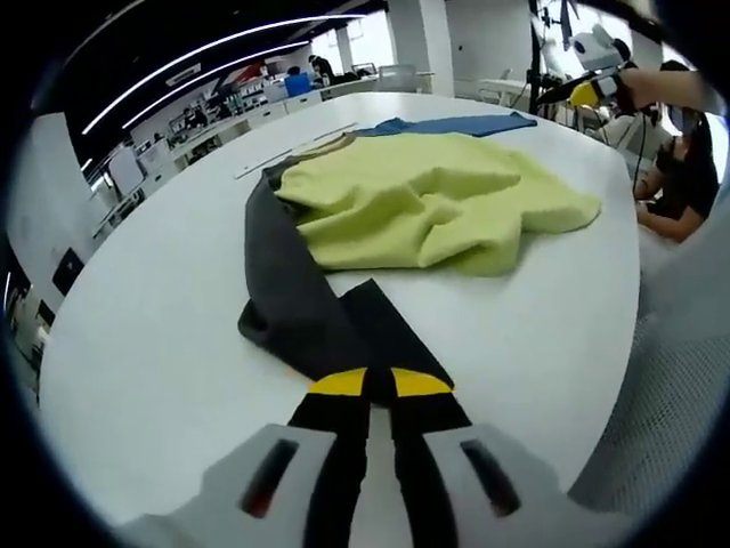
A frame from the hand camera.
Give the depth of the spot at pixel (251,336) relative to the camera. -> 14cm
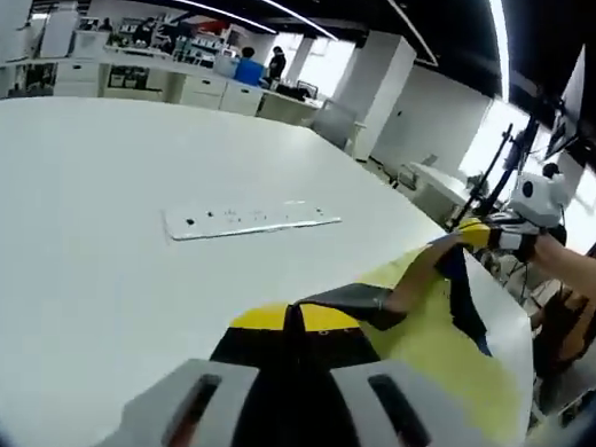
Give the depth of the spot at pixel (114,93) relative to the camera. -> 248cm
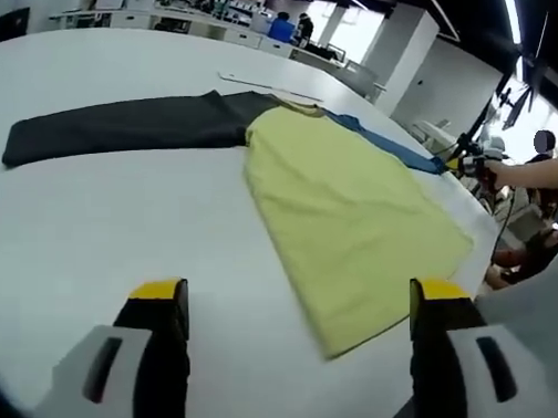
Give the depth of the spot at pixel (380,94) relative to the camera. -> 349cm
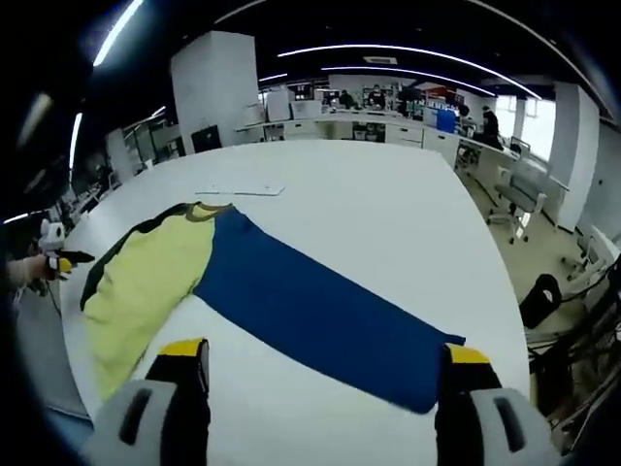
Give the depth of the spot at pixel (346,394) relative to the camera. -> 14cm
